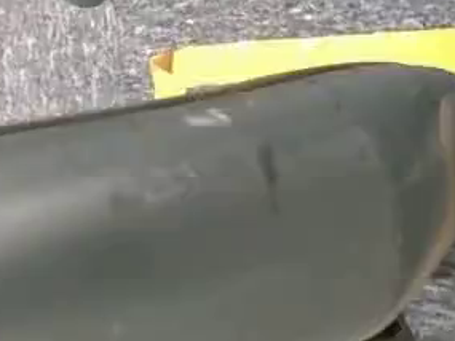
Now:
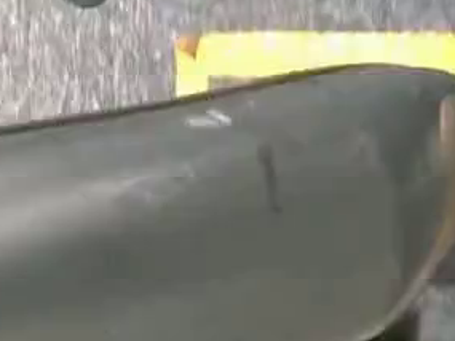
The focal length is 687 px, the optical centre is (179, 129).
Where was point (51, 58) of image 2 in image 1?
[28, 82]
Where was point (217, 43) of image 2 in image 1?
[193, 56]
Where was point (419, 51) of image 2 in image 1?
[393, 49]
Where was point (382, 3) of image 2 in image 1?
[352, 4]
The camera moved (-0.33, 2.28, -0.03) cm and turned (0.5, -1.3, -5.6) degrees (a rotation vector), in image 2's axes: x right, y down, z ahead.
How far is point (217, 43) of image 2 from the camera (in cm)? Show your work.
Match in image 1: (193, 56)
Lens distortion: small
Corrected for the turn = (193, 56) rotated by (-0.5, 1.3, 5.6) degrees = (215, 64)
Parallax in y = 64 − 43 = 21 px
Pixels from centre = 64 − 129 = -65 px
Depth = (focal length × move down − pixels from centre × move ahead) ÷ parallax = (687 × 2.28 − (-65) × (-0.03)) ÷ 21 = (1566.36 − 1.95) ÷ 21 = 1564.41 ÷ 21 = 74.5 cm
